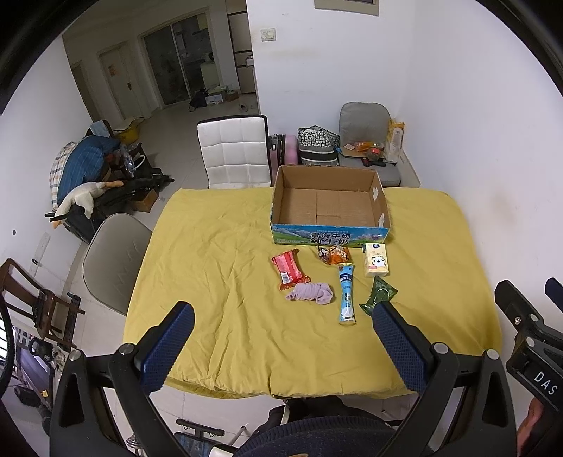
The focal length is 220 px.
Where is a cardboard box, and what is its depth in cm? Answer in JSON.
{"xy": [319, 205], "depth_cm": 73.8}
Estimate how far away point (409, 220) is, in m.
0.668
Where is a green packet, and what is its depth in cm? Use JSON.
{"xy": [382, 291], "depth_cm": 54.2}
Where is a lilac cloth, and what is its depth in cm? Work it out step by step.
Pixel: (319, 292)
Opposite edges: (293, 289), (332, 295)
Size in the image = √((332 − 293)² + (295 − 289)²) = 39 px
Physical size ≈ 10.6 cm
Distance from the camera = focal length × physical size ÷ size in the image = 220 × 10.6 ÷ 39 = 59.8 cm
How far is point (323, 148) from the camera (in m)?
1.273
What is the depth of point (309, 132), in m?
1.272
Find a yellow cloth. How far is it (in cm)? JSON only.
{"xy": [255, 341], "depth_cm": 50.8}
